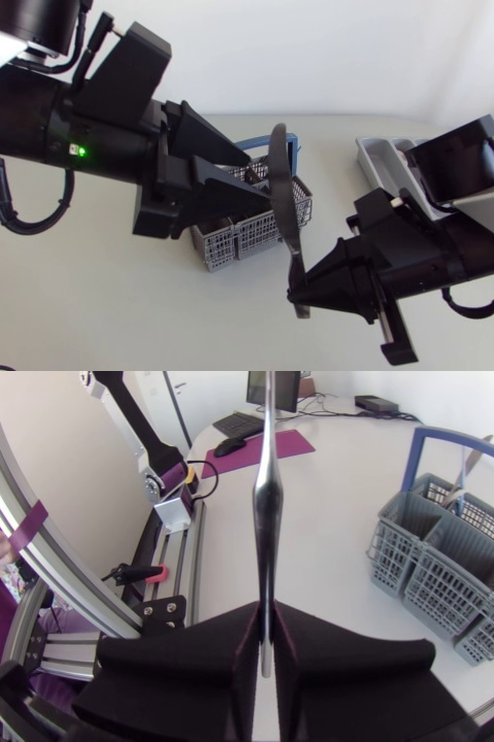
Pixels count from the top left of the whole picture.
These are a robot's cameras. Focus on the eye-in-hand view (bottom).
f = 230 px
camera to the mat at (291, 445) distance pls
In centimetres, please. Digits only.
Answer:
68.2
Is the camera closer to the table at (361, 484) than to pixel (451, 624)?
Answer:
Nope.
I want to know how far pixel (209, 435) is from the camera. In centimetres, please. Digits only.
Answer:
100.1
Compute the depth difference, pixel (377, 459) minus pixel (452, 614). In centimetres, please. Digits only.
Answer:
34.6
Which is nearer to us in this shot, pixel (286, 574) or pixel (296, 498)?
Answer:
pixel (286, 574)
What's the distance to pixel (341, 535) from the camera position, in centimetres? Digits only.
Answer:
37.5
